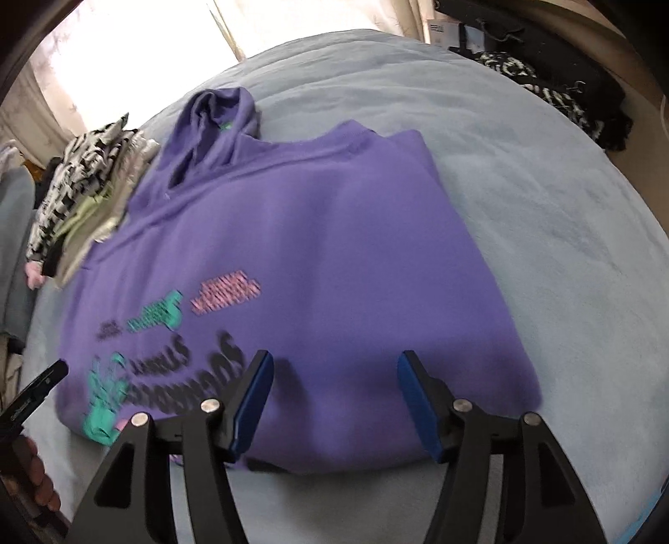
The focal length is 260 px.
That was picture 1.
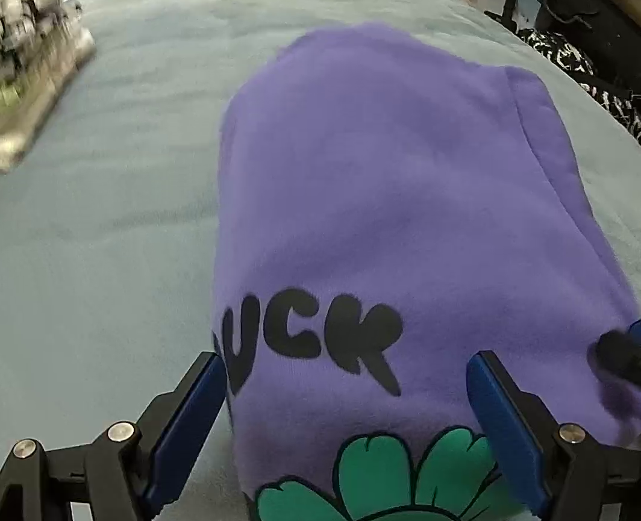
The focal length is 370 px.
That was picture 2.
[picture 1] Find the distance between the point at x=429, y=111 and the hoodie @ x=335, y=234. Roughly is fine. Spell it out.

twenty-three centimetres

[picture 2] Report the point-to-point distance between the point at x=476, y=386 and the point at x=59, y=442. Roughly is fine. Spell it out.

twenty centimetres

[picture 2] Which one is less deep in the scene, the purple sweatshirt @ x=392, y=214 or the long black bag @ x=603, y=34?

the purple sweatshirt

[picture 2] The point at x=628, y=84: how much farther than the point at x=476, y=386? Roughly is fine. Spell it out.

forty-five centimetres

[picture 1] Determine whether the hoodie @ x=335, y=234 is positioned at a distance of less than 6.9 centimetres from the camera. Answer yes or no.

no

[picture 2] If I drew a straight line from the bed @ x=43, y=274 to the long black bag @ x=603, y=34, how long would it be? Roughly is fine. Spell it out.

one hundred six centimetres

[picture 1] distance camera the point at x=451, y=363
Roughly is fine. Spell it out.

eleven centimetres

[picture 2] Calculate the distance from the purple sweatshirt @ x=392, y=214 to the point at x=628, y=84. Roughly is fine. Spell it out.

eighty-seven centimetres

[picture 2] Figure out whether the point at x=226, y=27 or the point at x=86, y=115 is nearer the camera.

the point at x=86, y=115

